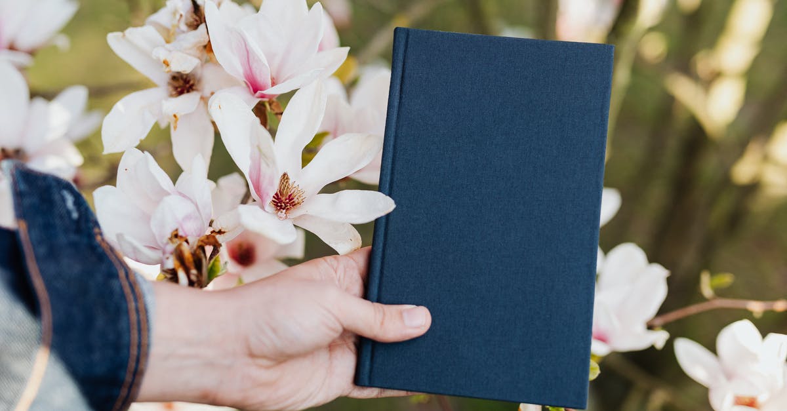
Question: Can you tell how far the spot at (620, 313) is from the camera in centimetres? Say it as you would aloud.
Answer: fifty-eight centimetres

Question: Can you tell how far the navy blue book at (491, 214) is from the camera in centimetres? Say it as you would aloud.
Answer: fifty-five centimetres

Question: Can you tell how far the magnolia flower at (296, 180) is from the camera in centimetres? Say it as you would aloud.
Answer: fifty-two centimetres

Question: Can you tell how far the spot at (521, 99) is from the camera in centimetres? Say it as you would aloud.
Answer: fifty-six centimetres

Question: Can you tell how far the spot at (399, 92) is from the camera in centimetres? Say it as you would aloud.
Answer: fifty-six centimetres

